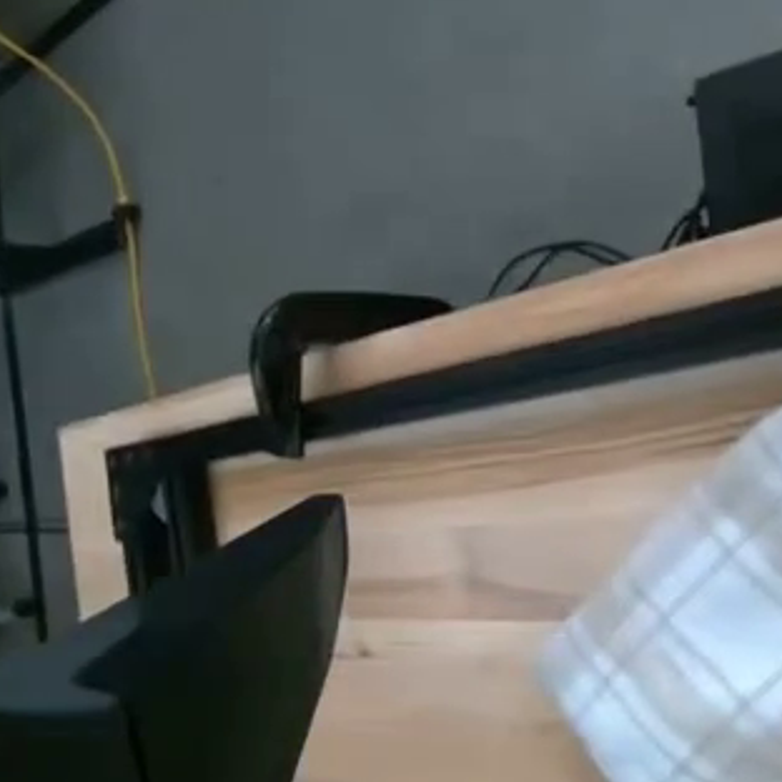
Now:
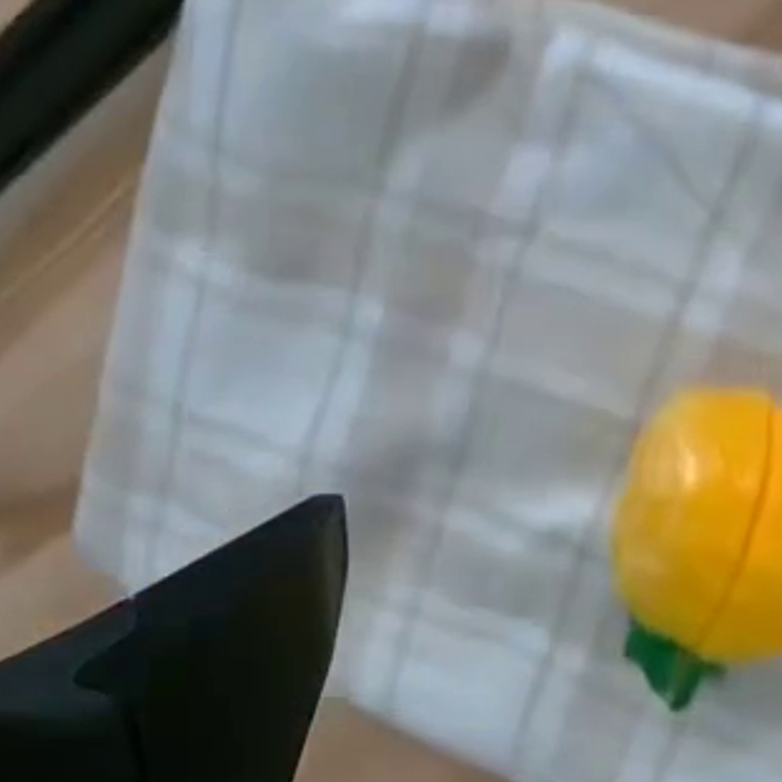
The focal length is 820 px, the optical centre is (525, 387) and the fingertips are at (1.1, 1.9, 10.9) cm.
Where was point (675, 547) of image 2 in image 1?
out of view
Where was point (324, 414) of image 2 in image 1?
[775, 683]
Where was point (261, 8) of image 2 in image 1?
out of view
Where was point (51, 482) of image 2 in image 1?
[525, 585]
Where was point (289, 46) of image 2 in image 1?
out of view
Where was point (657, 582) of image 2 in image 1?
out of view
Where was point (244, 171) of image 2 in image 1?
out of view
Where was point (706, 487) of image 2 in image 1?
out of view
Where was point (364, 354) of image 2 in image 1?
out of view
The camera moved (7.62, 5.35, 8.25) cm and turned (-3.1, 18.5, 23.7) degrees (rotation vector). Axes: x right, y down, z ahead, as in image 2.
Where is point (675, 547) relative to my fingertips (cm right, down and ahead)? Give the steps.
Same point in image 1: out of view, so can't triangulate
Estimated depth ≈ 15.2 cm
Right of the camera = (x - centre x) · depth / focal length = (675 - 525) · 15.2 / 820 = 2.8 cm
Down from the camera = (y - centre y) · depth / focal length = (547 - 387) · 15.2 / 820 = 3.0 cm
Offset = (right, down, depth) - fingertips = (2.8, 3.0, 15.2) - (1.1, 1.9, 10.9) = (1.7, 1.1, 4.3) cm
Would the fingertips close on that exact spot? no
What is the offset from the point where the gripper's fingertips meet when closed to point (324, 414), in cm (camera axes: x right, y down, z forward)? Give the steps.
Same point in image 1: (775, 683)
Lens distortion: small
Without the rotation = (775, 683) rotated by (3.1, -18.5, -23.7) degrees = (589, 555)
Disparity in x = 589 - 324 = 265 px
Pixels from centre = 589 - 525 = 64 px
Depth = (focal length · move right - pixels from centre · move ahead) / disparity = (820 · 7.62 - 64 · 8.25) / 265 = (6248.4 - 528) / 265 = 5720.4 / 265 = 21.6 cm
Right of the camera = (x - centre x) · depth / focal length = (324 - 525) · 21.6 / 820 = -5.3 cm
Down from the camera = (y - centre y) · depth / focal length = (414 - 387) · 21.6 / 820 = 0.7 cm
Offset = (right, down, depth) - fingertips = (-5.3, 0.7, 21.6) - (1.1, 1.9, 10.9) = (-6.4, -1.2, 10.7) cm
Would the fingertips close on that exact spot? no
